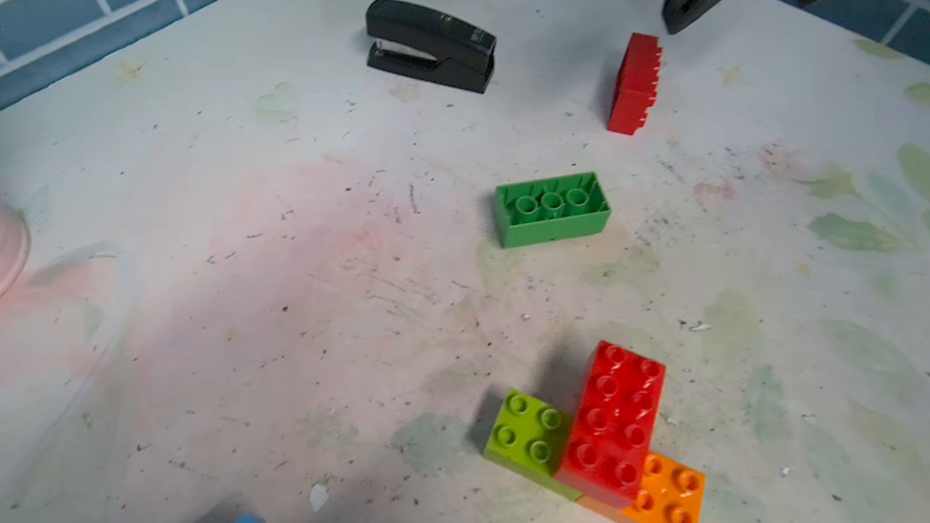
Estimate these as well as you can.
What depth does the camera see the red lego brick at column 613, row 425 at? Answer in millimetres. ~196 millimetres
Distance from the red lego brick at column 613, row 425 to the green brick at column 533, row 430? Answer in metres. ~0.036 metres
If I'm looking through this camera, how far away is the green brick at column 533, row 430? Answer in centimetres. ~21.4 centimetres
